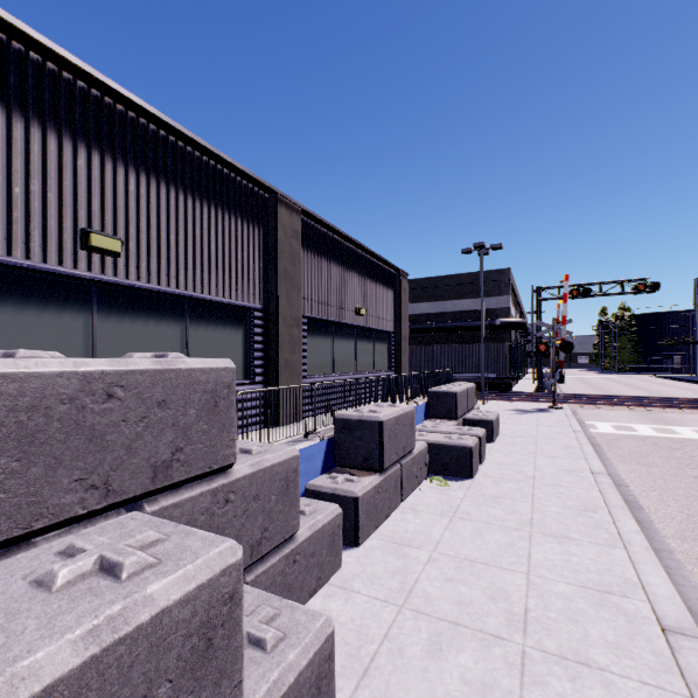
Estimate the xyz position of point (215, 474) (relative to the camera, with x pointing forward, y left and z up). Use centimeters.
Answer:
(318, 116, -109)

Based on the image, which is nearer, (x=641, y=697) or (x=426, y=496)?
(x=641, y=697)

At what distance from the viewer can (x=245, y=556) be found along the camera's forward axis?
3.38 meters

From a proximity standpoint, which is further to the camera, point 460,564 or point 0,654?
point 460,564

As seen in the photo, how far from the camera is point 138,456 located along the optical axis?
8.19 feet

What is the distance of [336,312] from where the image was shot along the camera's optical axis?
10736 mm

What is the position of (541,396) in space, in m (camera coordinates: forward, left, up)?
(28.10, -14.31, -3.55)

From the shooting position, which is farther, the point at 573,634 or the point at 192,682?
the point at 573,634

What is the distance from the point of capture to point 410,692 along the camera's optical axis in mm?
3094

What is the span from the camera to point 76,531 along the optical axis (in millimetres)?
2169

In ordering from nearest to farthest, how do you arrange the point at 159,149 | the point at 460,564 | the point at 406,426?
1. the point at 460,564
2. the point at 159,149
3. the point at 406,426

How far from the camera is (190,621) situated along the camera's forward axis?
1660mm

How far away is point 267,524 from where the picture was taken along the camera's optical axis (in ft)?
12.1

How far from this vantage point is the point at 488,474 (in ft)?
30.0

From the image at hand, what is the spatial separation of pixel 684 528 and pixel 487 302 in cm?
2941

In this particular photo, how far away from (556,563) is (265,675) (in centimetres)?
450

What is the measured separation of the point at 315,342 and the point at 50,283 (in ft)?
20.0

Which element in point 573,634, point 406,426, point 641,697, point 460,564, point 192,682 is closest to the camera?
point 192,682

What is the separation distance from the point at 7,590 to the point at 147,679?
0.72 metres

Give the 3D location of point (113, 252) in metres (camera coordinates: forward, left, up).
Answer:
(4.94, 3.13, 1.28)

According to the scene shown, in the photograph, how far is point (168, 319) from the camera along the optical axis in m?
5.96

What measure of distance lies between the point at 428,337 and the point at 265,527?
34399mm

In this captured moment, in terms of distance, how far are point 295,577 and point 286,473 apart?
1.20 meters
